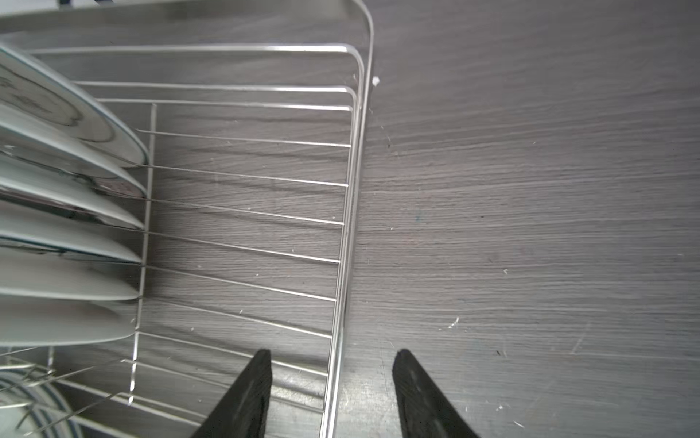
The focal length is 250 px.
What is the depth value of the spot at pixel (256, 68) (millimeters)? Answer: About 240 mm
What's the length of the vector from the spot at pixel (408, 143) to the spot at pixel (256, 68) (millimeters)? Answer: About 163 mm
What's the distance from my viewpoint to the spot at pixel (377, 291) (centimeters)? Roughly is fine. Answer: About 22 cm
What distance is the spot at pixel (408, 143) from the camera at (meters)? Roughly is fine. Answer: About 0.22 m
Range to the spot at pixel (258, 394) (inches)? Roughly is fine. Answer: About 3 in
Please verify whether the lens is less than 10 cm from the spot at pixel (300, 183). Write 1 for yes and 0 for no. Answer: 0
